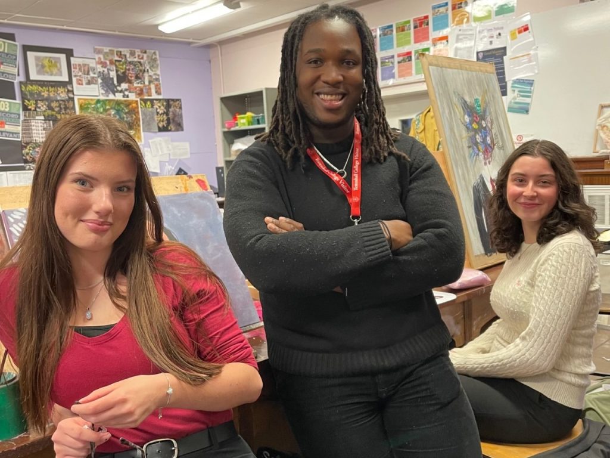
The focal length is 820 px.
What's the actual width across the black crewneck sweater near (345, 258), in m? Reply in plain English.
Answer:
The black crewneck sweater near (345, 258) is approximately 0.6m in width.
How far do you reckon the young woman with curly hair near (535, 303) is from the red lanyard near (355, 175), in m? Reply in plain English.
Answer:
Measured point to point, the young woman with curly hair near (535, 303) and the red lanyard near (355, 175) are 0.6m apart.
